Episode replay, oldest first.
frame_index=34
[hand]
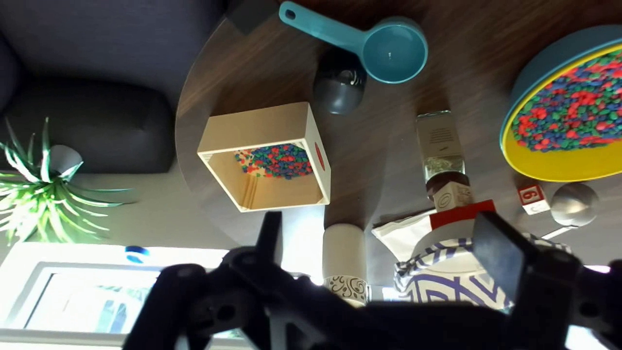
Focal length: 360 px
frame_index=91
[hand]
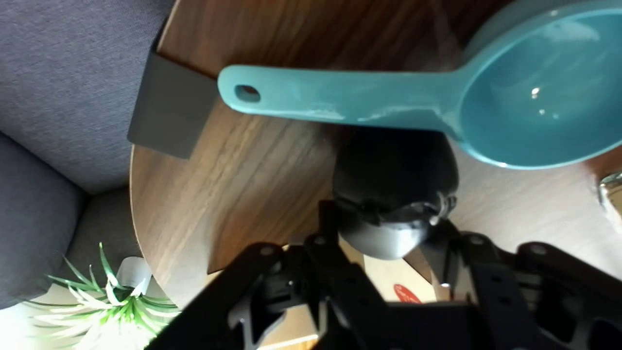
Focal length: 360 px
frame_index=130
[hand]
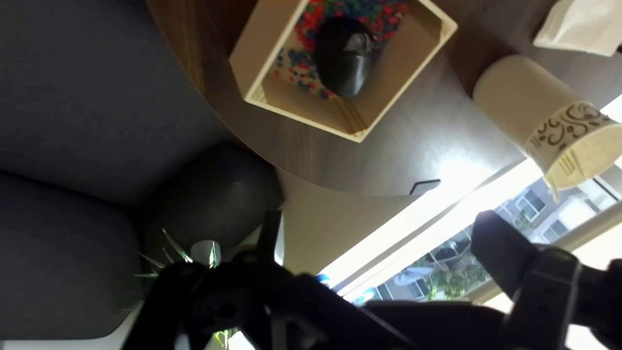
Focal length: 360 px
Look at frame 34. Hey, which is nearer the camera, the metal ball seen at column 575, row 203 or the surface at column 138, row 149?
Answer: the metal ball seen at column 575, row 203
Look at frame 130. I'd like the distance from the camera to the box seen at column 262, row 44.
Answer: 267 mm
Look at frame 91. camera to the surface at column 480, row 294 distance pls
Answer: 91 mm
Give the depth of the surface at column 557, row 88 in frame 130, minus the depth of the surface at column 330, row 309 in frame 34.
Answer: 301 mm
